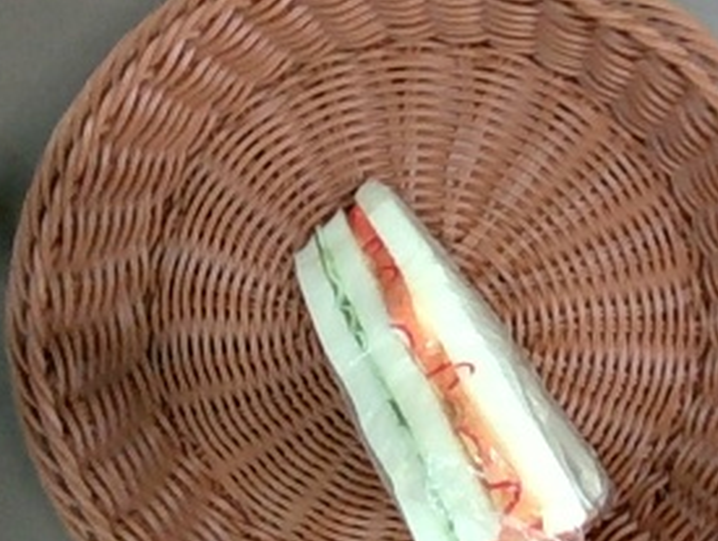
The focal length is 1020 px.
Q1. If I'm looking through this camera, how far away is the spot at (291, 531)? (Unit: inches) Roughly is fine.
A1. approximately 17 inches

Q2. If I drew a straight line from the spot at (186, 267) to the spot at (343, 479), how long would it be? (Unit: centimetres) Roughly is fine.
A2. approximately 10 centimetres

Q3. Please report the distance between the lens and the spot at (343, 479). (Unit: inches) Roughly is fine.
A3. approximately 16 inches

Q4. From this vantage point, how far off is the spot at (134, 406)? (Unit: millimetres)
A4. approximately 408 millimetres

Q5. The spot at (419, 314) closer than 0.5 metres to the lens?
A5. yes

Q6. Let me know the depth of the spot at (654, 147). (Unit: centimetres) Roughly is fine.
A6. approximately 37 centimetres

